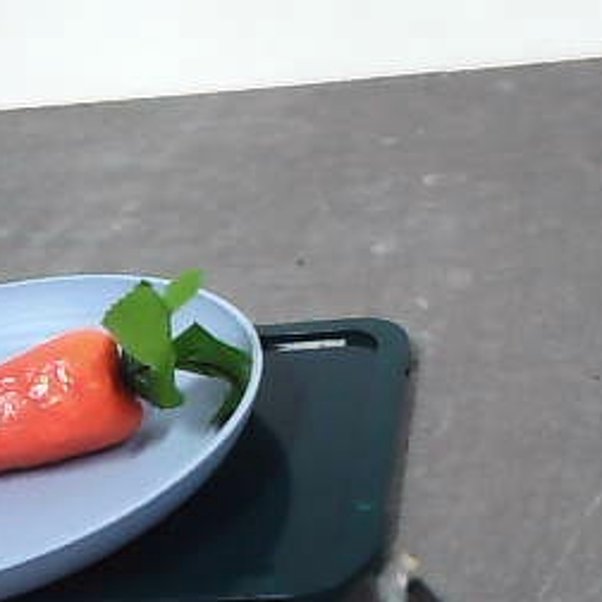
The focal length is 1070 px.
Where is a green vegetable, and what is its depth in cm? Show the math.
Position in the image: (139, 318)
Edge pixels: (127, 383), (212, 334)
Size in pixels = √((212 − 127)² + (383 − 334)²) = 98 px
True size ≈ 3.2 cm
Distance = focal length × true size / size in pixels = 1070 × 3.2 / 98 = 34.9 cm
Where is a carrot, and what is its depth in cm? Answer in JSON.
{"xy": [65, 400], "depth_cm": 34.6}
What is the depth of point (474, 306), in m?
0.44
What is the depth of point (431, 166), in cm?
58.2
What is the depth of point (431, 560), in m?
0.32
